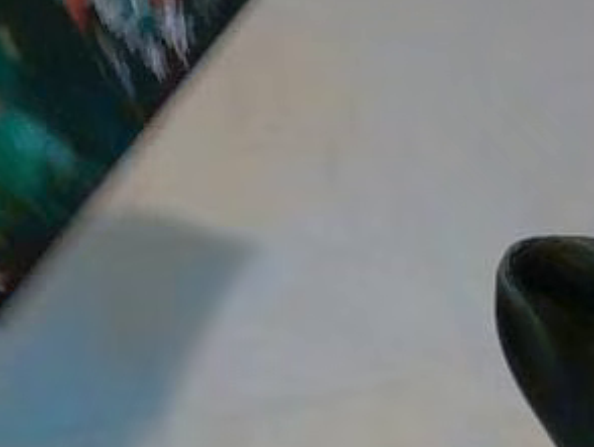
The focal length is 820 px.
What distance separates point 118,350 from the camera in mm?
372

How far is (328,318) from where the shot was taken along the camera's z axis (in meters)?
0.408

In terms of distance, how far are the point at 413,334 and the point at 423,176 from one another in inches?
5.90

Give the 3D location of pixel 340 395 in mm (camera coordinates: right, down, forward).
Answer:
(18, 74, 367)

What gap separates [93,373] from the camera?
35.9cm

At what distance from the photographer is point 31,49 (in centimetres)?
25.3

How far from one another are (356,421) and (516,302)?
261mm

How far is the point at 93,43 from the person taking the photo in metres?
0.271

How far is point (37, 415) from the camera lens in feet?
1.104

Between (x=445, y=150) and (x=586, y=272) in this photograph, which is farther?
(x=445, y=150)

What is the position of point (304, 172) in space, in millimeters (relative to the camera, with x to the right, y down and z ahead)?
(3, -31, 519)

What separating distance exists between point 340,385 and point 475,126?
28.2 centimetres

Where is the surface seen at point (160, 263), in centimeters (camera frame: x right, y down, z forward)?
(-7.2, 2.1, 42.6)

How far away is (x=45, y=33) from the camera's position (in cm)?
25.8

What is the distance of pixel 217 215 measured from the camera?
18.49 inches

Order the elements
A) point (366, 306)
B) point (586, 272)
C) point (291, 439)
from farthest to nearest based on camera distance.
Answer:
point (366, 306), point (291, 439), point (586, 272)

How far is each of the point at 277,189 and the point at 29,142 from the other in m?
0.263

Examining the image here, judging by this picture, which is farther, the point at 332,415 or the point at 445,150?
the point at 445,150

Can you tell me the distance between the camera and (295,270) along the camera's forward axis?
43.5 cm

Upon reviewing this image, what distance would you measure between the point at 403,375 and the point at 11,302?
20.2cm

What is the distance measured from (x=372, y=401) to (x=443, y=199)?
17.9 centimetres

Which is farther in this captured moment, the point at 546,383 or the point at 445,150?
the point at 445,150

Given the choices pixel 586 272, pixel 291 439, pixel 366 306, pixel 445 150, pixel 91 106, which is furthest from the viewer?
pixel 445 150
